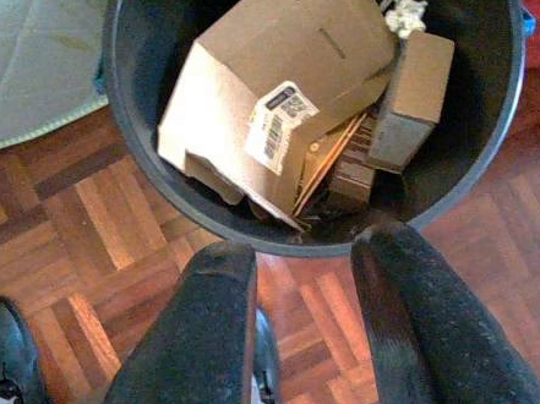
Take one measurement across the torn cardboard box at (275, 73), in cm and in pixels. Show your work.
Actual span ≈ 15.6 cm
Edge pixels: (208, 30), (346, 119)
Span in pixels = √((346 - 208)² + (119 - 30)²) = 164 px
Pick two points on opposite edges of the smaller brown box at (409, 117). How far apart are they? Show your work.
Actual span ≈ 13.5 cm
Edge pixels: (394, 171), (433, 35)
Span in pixels = √((433 - 394)² + (171 - 35)²) = 141 px
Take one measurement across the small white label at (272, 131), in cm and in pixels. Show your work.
Actual span ≈ 7.9 cm
Edge pixels: (255, 159), (298, 90)
Span in pixels = √((298 - 255)² + (159 - 90)²) = 81 px
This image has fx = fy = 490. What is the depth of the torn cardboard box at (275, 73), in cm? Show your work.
Distance = focal length · actual span / span in pixels = 490 · 15.6 / 164 = 46.6 cm
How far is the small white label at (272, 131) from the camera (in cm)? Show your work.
Distance = focal length · actual span / span in pixels = 490 · 7.9 / 81 = 47.8 cm
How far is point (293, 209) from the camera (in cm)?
48.5
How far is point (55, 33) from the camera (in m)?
0.431
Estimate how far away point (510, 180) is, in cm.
64.3
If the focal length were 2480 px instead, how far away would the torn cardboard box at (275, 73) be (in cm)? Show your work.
Distance = focal length · actual span / span in pixels = 2480 · 15.6 / 164 = 235.9 cm
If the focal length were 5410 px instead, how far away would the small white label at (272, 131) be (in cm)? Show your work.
Distance = focal length · actual span / span in pixels = 5410 · 7.9 / 81 = 527.6 cm
